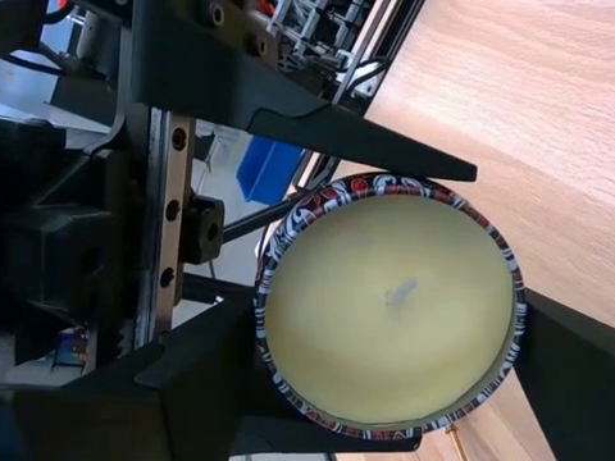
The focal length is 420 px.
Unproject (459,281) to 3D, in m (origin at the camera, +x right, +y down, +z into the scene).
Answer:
(0.035, 0.012, 0.092)

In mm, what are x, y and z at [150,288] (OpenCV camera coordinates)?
(-45, 17, 123)

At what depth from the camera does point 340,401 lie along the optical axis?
3.75 inches

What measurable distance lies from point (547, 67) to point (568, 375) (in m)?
0.201

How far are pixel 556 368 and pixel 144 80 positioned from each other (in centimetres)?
10.4

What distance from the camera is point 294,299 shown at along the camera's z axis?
0.094 metres

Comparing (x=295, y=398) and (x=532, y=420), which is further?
(x=532, y=420)

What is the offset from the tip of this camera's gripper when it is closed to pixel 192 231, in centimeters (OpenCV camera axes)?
(-5.4, -1.9, 2.3)

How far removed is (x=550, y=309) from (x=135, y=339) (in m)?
0.110

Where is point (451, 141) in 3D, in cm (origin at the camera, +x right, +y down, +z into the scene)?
(9.5, -5.8, 26.6)

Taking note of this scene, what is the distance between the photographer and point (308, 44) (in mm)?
2027

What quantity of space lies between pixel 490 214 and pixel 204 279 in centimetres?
56.0

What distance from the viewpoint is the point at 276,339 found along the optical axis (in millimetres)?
93

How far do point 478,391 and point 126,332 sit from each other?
97 millimetres

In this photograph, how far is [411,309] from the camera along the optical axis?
0.094m

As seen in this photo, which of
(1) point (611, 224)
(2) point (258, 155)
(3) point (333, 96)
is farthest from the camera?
(2) point (258, 155)

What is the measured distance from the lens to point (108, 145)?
0.377 feet

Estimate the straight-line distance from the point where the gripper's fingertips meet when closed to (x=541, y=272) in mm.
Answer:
121

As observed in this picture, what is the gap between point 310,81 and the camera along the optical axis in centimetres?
57.3

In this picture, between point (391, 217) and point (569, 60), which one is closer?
point (391, 217)

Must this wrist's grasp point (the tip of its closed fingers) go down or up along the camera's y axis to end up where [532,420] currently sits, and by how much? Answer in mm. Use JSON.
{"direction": "down", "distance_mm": 64}

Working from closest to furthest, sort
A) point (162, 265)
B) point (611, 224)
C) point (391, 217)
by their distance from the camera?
point (391, 217) < point (162, 265) < point (611, 224)

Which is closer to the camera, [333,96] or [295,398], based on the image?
[295,398]

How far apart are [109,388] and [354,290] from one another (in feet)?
0.172

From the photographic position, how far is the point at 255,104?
99mm

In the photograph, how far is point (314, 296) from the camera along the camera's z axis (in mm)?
94

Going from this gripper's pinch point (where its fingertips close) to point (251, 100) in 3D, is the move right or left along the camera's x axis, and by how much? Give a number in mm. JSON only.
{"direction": "left", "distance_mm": 32}
